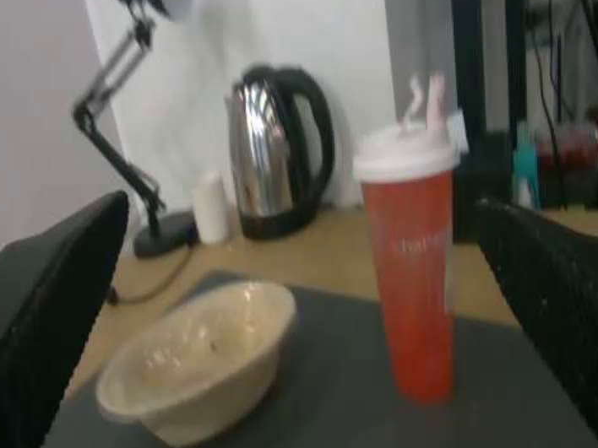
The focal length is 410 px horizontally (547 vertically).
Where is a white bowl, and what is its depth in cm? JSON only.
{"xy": [205, 336], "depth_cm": 48.7}
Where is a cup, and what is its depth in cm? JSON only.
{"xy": [405, 163], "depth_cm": 32.0}
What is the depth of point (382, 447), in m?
0.36
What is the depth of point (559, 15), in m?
1.52
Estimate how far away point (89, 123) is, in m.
0.88
